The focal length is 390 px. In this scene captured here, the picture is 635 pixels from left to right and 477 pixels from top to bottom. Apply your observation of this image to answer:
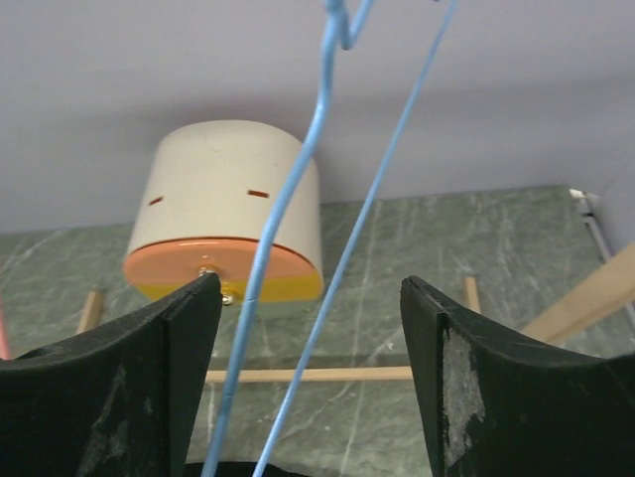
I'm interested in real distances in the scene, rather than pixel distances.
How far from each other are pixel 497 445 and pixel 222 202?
0.367 m

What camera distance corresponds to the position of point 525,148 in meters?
0.589

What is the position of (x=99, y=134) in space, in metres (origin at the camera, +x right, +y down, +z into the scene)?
(-0.310, -0.139, 0.531)

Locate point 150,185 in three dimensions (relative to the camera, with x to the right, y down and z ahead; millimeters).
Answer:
(-206, -59, 458)

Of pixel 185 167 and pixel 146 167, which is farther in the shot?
pixel 146 167

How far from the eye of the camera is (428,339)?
4.43 inches

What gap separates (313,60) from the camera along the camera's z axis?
17.49 inches

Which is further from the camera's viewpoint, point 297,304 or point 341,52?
point 297,304

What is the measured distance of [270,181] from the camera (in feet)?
1.424

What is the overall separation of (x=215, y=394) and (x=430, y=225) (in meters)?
0.425

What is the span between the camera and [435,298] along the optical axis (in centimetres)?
11.6

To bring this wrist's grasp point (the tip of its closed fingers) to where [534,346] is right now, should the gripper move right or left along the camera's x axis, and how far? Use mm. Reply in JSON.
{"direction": "right", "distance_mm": 46}

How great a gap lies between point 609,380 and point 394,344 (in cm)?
54.3

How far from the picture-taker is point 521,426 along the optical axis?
0.063 metres

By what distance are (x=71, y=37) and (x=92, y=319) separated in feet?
1.358

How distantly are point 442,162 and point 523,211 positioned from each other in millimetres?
173

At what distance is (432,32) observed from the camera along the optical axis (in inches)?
16.58

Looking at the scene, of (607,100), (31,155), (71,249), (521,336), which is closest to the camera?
(521,336)

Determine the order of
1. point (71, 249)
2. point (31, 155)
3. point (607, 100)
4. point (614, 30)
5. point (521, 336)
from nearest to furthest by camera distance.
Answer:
point (521, 336) < point (614, 30) < point (607, 100) < point (31, 155) < point (71, 249)

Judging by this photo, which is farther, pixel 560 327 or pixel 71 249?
pixel 71 249

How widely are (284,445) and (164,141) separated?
0.423 m

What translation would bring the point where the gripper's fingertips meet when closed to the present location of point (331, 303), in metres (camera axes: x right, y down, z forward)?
(0.014, 0.088, 0.454)

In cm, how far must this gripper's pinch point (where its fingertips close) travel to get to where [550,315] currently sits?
26.5

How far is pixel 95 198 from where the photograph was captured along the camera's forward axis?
65.1cm

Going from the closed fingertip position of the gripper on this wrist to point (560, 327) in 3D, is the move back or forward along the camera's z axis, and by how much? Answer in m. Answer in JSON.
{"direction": "forward", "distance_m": 0.155}

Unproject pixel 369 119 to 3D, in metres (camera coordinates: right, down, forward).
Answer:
(0.060, -0.156, 0.527)

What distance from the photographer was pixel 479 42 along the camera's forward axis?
0.432m
